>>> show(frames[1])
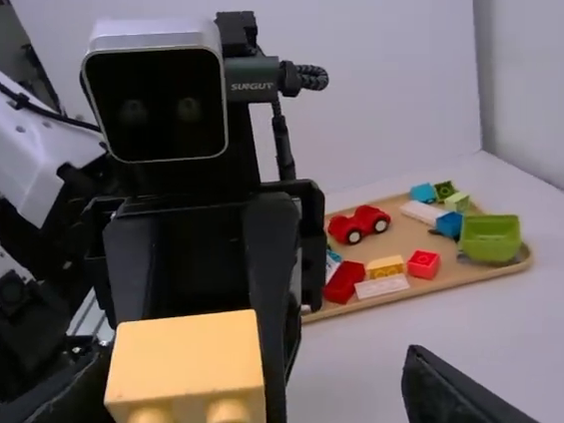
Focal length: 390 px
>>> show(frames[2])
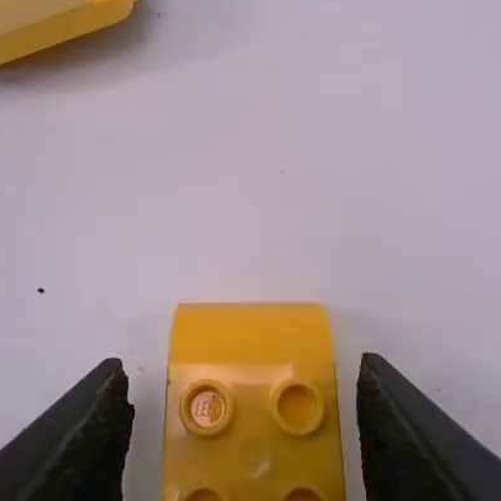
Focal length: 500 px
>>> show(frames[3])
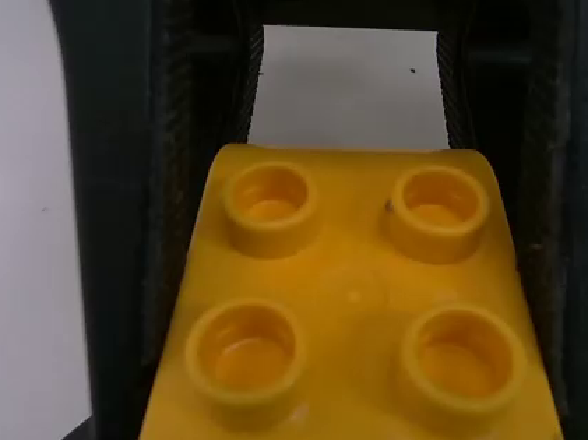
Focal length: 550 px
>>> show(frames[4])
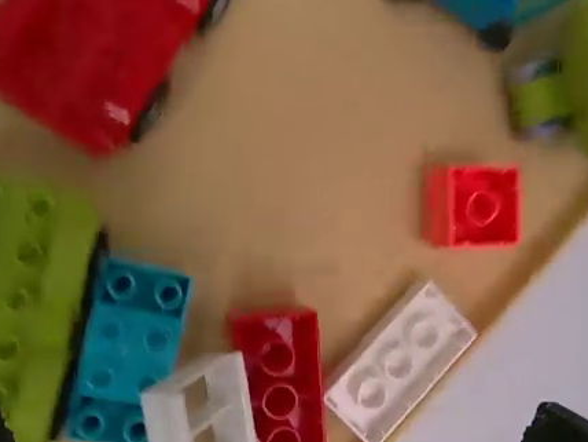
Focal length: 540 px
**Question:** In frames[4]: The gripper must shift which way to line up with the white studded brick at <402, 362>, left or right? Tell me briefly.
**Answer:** Right!

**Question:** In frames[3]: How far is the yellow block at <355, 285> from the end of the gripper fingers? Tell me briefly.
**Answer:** Looks like 4.7 centimeters.

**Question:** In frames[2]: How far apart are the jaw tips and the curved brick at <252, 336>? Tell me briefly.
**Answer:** Something like 1.0 centimeters.

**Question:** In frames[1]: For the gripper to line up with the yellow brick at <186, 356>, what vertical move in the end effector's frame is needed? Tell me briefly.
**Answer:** About 1.1 centimeters up.

